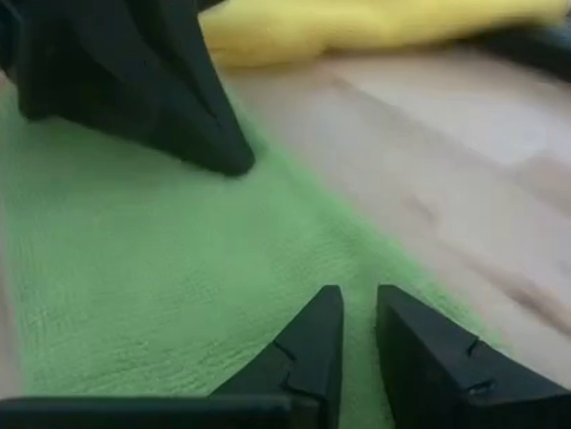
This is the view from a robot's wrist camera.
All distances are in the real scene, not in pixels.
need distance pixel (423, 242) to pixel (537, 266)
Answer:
About 3.5 cm apart.
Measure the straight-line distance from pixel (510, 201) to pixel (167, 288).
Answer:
About 12.3 cm, straight-line.
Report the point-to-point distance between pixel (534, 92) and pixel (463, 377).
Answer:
They're about 21.4 cm apart.
